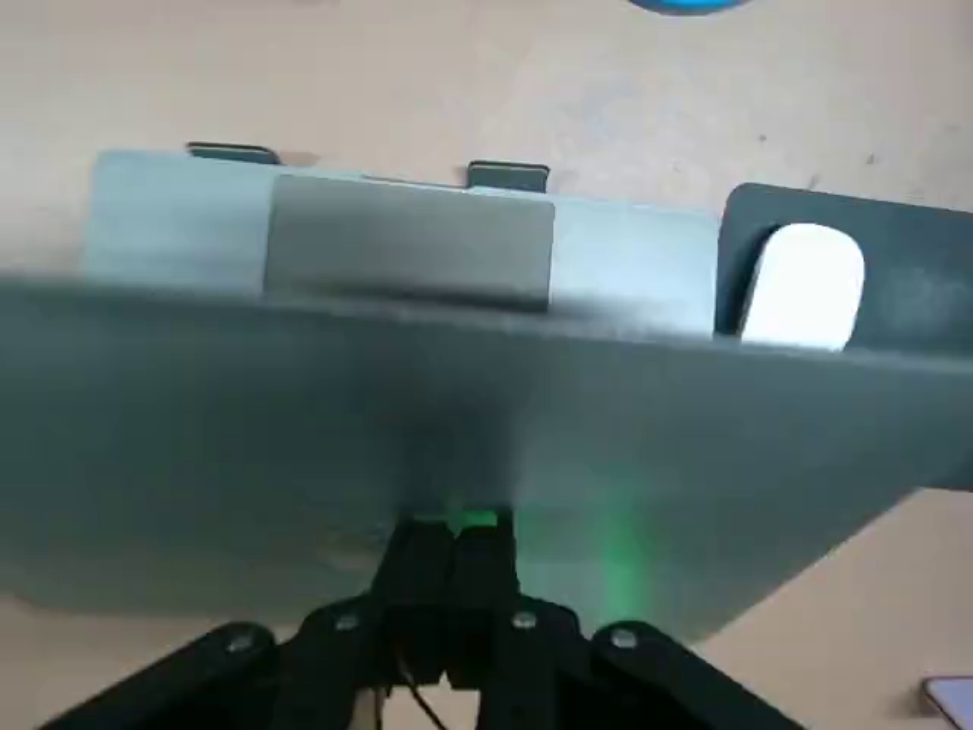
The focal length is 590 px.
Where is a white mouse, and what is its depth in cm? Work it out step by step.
Pixel: (800, 285)
Endpoints: (753, 277), (860, 299)
Apparent size = sqrt((860 - 753)**2 + (299 - 277)**2) = 109 px
Physical size ~ 5.9 cm
Distance from the camera = focal length * physical size / apparent size = 590 * 5.9 / 109 = 31.9 cm
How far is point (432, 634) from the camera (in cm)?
11.2
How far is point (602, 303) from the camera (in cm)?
28.6
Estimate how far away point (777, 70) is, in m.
0.30
